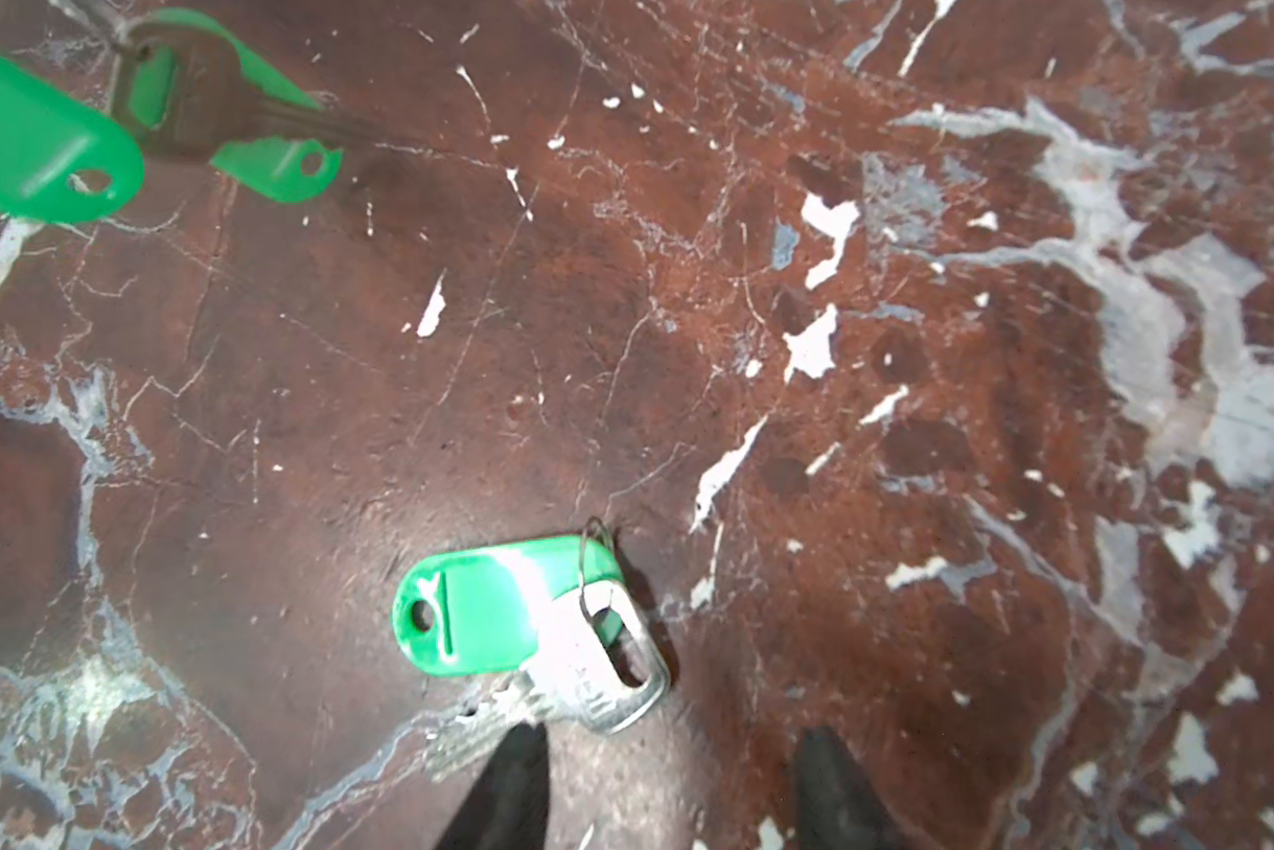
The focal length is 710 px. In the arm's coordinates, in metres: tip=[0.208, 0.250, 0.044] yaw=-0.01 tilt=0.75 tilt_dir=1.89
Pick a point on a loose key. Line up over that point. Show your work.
Loose key: at (518, 618)
Where the gripper would land: (708, 700)
Gap right in the picture: about -0.035 m
Gap up in the picture: about 0.013 m
Picture right, in the arm's axes = (cos(yaw), sin(yaw)) = (cos(-0.01), sin(-0.01)) = (1.000, -0.010)
Picture up, in the arm's axes = (-sin(yaw), cos(yaw)) = (0.010, 1.000)
Move = gap right * picture right + gap up * picture up = -0.035 * (1.000, -0.010) + 0.013 * (0.010, 1.000) = (-0.035, 0.013) m
Target = tip + move = (0.208, 0.250) + (-0.035, 0.013) = (0.173, 0.263) m
Length of the move = sqrt((-0.035)^2 + 0.013^2) = 0.037 m
Lined up to begin with (within 0.02 m)? 0.037 >= 0.02, so no
